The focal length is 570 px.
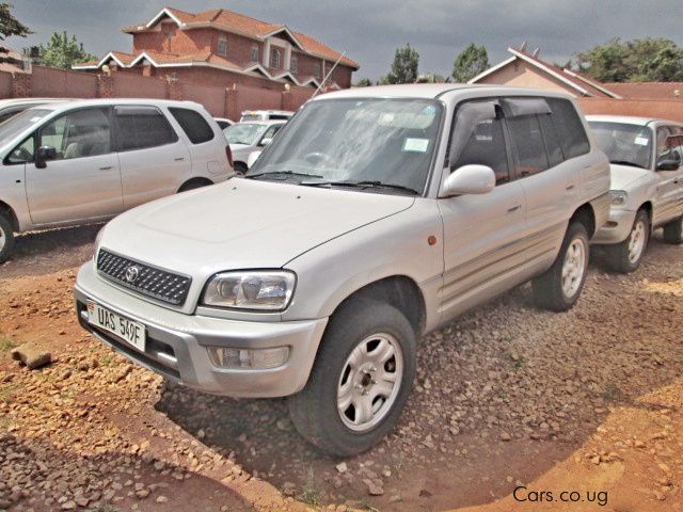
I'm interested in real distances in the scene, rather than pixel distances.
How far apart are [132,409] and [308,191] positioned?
63.1 inches

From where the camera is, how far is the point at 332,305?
2.53 m

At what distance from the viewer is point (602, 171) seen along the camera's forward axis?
4988 mm

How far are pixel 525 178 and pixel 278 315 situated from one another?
7.76 ft

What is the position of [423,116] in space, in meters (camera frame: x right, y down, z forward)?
(0.50, -0.85, 3.51)

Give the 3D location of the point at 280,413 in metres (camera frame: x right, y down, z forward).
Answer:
(-0.35, 0.89, 3.23)

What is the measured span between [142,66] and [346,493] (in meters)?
38.9

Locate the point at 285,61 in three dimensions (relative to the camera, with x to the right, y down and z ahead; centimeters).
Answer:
(-408, -1417, 4172)

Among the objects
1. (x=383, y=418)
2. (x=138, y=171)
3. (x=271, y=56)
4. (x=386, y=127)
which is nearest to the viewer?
(x=383, y=418)

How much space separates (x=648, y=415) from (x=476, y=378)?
1020 millimetres

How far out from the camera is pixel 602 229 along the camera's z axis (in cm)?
600

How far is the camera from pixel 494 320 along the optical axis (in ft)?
15.4

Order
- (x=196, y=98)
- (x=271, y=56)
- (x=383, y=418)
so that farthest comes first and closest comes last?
(x=271, y=56), (x=196, y=98), (x=383, y=418)

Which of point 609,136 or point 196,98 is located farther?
point 196,98

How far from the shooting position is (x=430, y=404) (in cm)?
343

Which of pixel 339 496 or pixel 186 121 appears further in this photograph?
pixel 186 121

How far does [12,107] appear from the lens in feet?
24.8

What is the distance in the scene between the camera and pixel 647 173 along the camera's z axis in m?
6.51

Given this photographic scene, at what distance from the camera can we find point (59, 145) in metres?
6.31

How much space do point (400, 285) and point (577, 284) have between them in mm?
2581

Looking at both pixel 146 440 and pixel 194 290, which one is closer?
pixel 194 290

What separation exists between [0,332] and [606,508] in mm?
4130

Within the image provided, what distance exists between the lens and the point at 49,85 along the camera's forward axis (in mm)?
18828
